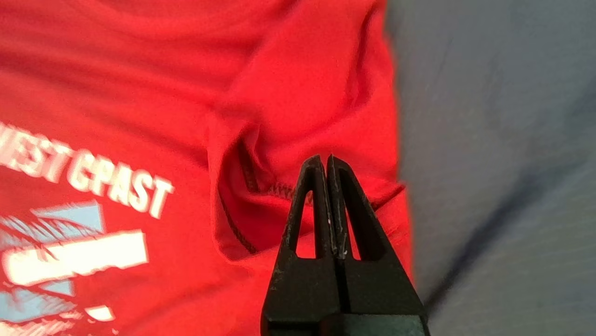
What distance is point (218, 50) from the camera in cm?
18.4

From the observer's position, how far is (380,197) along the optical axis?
0.155 m

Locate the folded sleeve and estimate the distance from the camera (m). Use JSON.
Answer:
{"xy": [303, 70], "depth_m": 0.152}

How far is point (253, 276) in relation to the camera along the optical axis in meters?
0.188

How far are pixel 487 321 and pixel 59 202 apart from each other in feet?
0.941

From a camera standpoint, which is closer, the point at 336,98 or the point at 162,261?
the point at 336,98

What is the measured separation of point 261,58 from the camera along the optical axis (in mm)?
155

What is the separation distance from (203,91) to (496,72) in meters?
0.178

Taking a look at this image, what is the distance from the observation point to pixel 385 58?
16.0 cm

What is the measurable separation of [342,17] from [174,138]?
0.124 meters

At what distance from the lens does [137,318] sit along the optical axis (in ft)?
0.658

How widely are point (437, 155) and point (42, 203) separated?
262 millimetres

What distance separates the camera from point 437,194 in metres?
0.182

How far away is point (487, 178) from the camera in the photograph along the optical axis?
178 millimetres

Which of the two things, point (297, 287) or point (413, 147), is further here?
point (413, 147)

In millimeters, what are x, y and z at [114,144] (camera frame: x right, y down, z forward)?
(-121, -16, 196)

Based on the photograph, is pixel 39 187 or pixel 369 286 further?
pixel 39 187

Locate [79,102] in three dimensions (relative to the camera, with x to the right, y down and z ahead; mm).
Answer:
(-144, -44, 196)
